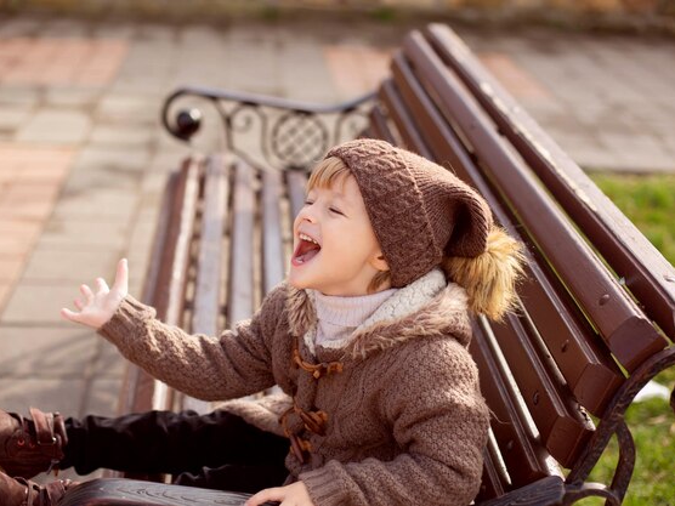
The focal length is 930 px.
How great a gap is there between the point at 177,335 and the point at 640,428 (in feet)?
6.72

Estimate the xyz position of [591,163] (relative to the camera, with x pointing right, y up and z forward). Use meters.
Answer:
(1.68, 0.59, 6.14)

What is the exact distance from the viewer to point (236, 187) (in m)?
3.99

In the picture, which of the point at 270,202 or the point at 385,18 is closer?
the point at 270,202

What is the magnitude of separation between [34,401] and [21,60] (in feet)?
14.8

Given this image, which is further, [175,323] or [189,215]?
[189,215]

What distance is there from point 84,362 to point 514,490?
88.0 inches

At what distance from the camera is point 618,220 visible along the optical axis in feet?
6.85

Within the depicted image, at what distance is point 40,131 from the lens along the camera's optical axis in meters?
5.88

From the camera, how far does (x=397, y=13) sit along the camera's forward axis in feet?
30.4

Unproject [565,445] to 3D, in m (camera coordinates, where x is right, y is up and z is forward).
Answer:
(0.45, -0.38, 1.82)

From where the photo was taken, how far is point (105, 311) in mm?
2219

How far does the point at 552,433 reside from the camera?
1.86m

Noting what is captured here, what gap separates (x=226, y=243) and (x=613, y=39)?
22.4 feet

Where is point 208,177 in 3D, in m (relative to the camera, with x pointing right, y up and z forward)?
(-0.57, 0.33, 4.07)

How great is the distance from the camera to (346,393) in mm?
2025

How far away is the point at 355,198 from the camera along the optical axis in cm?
197

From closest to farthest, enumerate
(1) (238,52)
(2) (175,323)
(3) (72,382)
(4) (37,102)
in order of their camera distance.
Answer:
(2) (175,323) → (3) (72,382) → (4) (37,102) → (1) (238,52)

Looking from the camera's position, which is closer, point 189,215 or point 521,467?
point 521,467

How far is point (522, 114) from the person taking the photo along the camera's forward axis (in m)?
2.96

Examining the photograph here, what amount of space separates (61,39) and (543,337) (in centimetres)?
671

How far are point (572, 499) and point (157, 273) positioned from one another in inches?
78.6

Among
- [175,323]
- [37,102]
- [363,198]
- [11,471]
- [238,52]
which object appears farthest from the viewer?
[238,52]
